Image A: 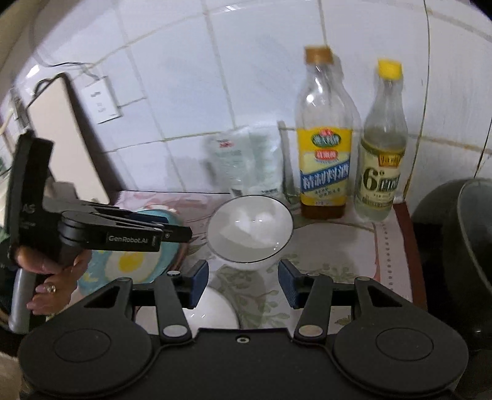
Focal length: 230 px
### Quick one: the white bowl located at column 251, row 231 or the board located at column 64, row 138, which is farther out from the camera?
The board.

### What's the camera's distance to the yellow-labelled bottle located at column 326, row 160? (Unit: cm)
28.4 cm.

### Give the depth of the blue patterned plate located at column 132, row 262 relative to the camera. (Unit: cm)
35.2 cm.

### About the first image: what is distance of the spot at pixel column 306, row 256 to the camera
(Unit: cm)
32.3 cm.

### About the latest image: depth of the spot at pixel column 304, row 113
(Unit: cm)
25.9 cm.

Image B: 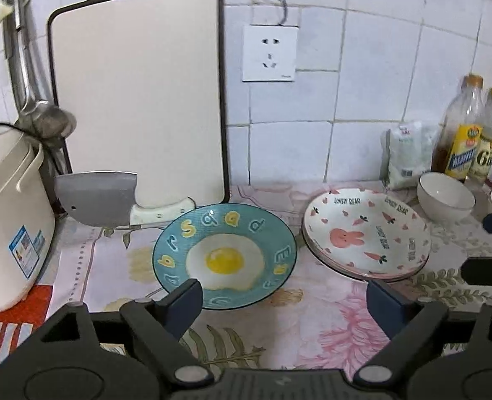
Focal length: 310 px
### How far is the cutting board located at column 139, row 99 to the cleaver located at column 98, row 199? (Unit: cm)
18.2 cm.

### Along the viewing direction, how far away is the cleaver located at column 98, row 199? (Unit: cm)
48.9 cm.

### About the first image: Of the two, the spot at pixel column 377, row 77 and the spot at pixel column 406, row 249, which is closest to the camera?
The spot at pixel column 377, row 77.

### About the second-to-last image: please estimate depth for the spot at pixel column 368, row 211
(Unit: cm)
32.3 cm.

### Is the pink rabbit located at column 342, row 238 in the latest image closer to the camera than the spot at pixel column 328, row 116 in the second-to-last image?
No.

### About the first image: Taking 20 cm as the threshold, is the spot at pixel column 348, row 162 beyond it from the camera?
Yes.

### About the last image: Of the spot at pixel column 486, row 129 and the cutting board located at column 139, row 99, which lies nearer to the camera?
The cutting board located at column 139, row 99.

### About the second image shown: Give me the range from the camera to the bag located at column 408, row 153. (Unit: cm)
53.5 cm.

